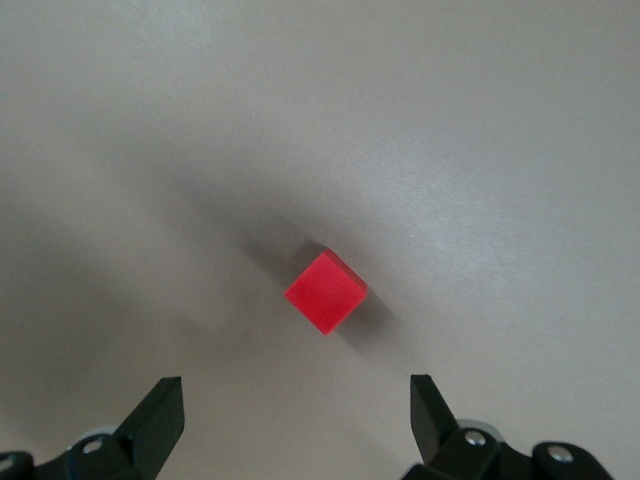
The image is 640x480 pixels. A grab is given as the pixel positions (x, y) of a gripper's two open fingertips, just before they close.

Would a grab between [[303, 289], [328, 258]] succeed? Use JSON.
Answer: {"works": false, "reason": "too_narrow"}

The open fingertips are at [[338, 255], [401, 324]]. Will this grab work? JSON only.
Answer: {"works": false, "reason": "finger_hits_object"}

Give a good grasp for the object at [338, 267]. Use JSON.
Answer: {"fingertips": [[297, 255], [362, 318]]}

